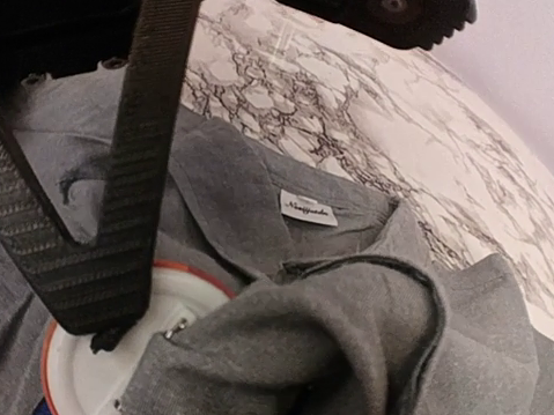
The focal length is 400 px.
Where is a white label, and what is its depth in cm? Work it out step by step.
Pixel: (304, 208)
Edge pixels: (280, 202), (336, 218)
Apparent size = sqrt((336 - 280)^2 + (218 - 202)^2) = 58 px
Actual size ≈ 3.5 cm
Distance from the camera = focal length * actual size / apparent size = 400 * 3.5 / 58 = 24.1 cm
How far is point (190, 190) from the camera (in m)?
0.21
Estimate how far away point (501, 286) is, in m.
0.21
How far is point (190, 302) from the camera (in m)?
0.08
